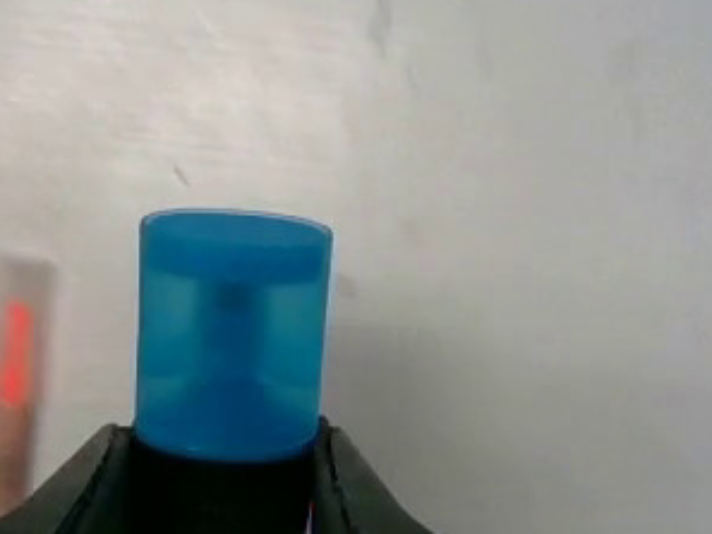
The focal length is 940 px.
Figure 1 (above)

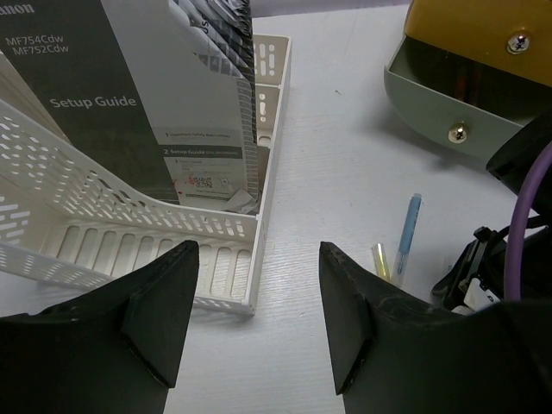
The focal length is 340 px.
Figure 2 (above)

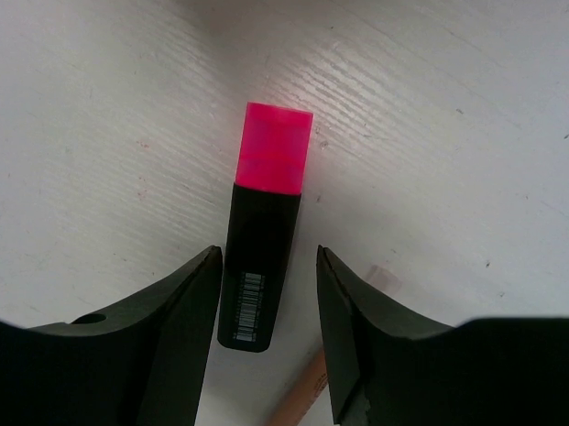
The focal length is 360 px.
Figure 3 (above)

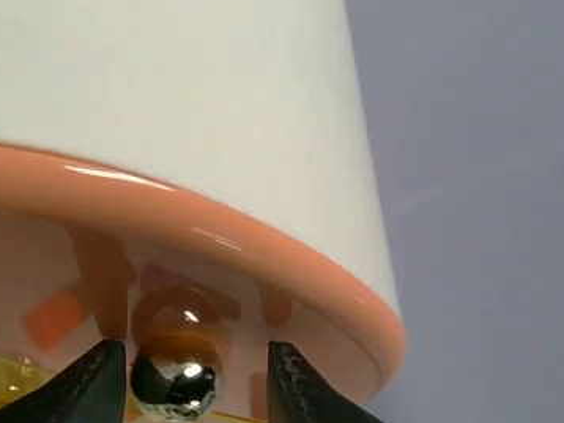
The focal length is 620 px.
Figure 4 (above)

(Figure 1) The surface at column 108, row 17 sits 24.3 cm from the camera.
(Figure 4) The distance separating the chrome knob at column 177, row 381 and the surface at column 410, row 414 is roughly 54.7 cm.
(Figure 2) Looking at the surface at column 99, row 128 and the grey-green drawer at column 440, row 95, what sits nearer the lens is the surface at column 99, row 128.
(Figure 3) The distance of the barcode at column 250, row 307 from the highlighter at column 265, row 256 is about 2.4 cm.
